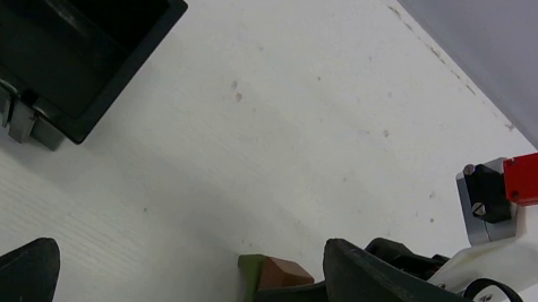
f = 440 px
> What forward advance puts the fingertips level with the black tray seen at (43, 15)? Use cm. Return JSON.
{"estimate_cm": 22.7}
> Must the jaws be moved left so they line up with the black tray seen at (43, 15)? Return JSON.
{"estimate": true}
